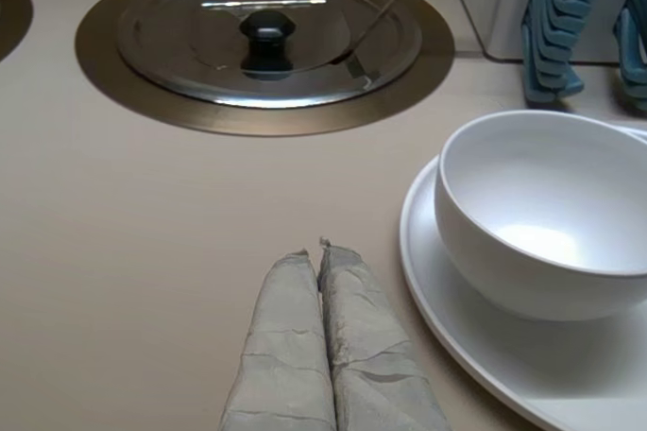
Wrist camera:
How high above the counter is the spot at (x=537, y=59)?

3.5cm.

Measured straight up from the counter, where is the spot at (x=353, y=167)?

0.0cm.

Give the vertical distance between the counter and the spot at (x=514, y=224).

2.0cm.

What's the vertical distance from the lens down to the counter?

24.3cm.

